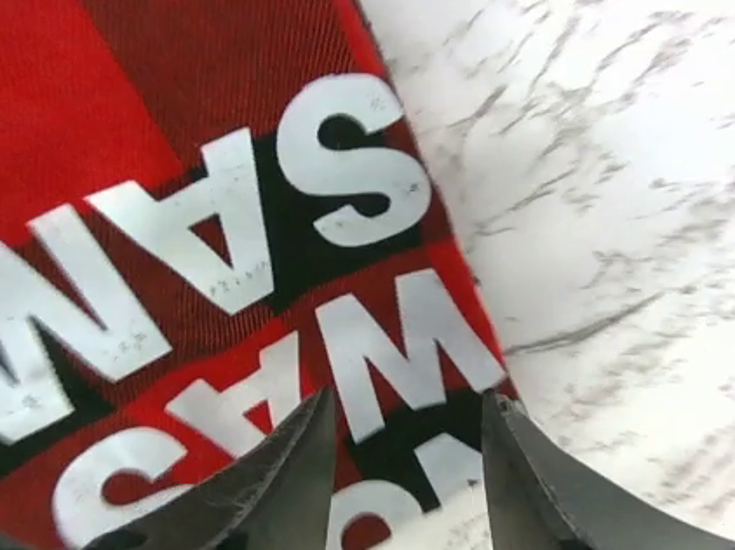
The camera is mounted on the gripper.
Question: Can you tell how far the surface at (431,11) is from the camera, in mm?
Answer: About 171 millimetres.

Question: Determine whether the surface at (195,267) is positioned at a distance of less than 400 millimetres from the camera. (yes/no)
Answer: Yes.

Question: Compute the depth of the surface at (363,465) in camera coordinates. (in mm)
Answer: About 166 millimetres.

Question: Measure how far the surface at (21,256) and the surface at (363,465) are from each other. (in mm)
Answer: About 88 millimetres.

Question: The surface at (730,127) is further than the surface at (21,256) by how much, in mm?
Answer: About 70 millimetres.

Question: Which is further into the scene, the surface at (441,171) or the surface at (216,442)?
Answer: The surface at (441,171).

